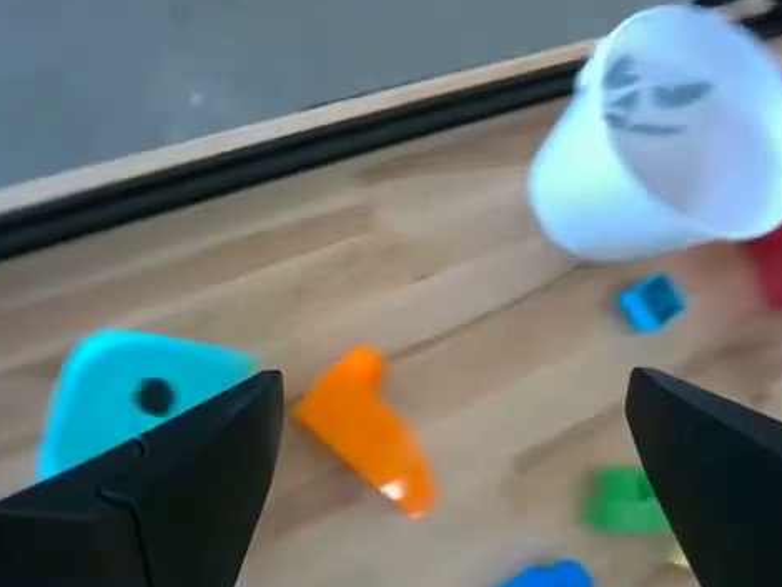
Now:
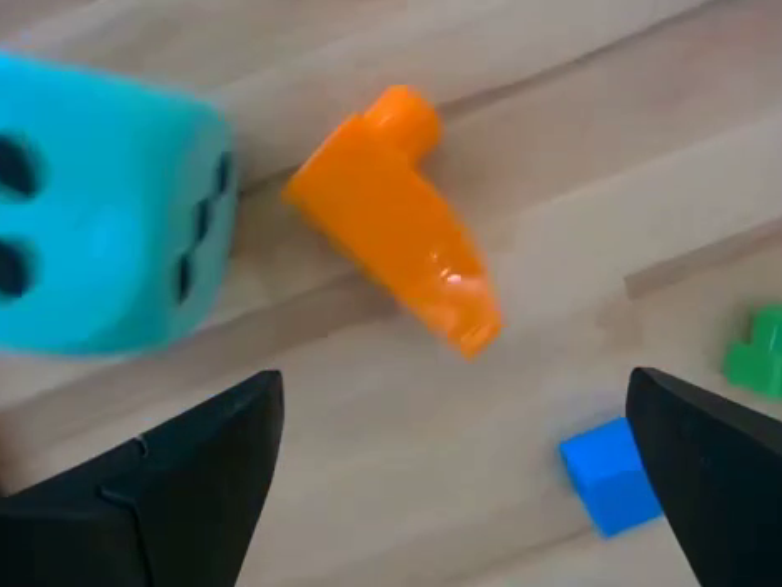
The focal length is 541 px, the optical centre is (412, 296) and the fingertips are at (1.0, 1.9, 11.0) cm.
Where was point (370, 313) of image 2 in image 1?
[347, 498]
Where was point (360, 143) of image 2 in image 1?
[339, 379]
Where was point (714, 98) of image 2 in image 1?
[541, 345]
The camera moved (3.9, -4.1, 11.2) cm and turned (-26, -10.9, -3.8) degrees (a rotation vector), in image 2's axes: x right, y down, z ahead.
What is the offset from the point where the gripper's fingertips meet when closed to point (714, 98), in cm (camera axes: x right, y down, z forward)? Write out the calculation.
Same point in image 1: (541, 345)
Lens distortion: small
Without the rotation = (541, 345) rotated by (26, 10.9, 3.8) degrees = (675, 98)
Disparity in x = 675 - 714 = -39 px
Pixels from centre = 675 - 412 = 263 px
Depth = (focal length · move right - pixels from centre · move ahead) / disparity = (541 · 3.9 - 263 · 11.2) / (-39) = (2109.9 - 2945.6) / (-39) = -835.7 / (-39) = 21.4 cm
Right of the camera ≈ 12.1 cm
Down from the camera ≈ -7.9 cm
From the fingertips = (right, down, depth) - fingertips = (12.1, -7.9, 21.4) - (1.0, 1.9, 11.0) = (11.1, -9.8, 10.4) cm
Between the fingers? no
